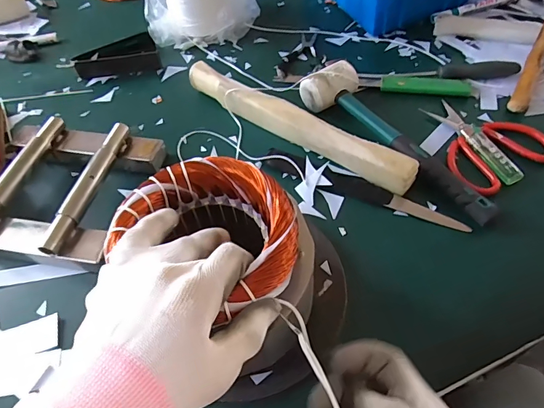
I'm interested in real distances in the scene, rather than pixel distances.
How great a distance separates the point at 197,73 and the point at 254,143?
0.451 feet

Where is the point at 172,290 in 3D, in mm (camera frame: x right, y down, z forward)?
(-52, 45, 213)

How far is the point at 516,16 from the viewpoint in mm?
621

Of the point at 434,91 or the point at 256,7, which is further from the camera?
the point at 256,7

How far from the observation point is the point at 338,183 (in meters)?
0.463

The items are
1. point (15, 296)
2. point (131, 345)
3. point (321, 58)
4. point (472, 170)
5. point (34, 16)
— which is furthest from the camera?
point (34, 16)

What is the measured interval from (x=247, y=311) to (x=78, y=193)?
282mm

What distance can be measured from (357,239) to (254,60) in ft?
1.117

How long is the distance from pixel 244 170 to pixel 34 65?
0.550 metres

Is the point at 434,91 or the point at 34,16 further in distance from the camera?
the point at 34,16

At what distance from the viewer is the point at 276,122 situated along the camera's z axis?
1.649 feet

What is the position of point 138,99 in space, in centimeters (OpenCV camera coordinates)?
(-19.3, -15.2, 58.9)

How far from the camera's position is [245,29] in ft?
2.177

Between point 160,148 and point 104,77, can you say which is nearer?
point 160,148

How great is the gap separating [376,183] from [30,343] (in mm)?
384

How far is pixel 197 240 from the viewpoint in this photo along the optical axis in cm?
26.7

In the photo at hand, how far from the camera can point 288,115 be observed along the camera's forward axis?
1.605ft

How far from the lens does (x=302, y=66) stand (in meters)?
0.608

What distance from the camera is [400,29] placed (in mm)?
634

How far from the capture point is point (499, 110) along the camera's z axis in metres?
0.512

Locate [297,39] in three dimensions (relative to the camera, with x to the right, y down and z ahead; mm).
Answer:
(41, -261, 639)

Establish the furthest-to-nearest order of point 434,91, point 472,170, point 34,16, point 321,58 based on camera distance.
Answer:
1. point 34,16
2. point 321,58
3. point 434,91
4. point 472,170

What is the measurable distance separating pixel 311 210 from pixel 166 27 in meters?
0.411
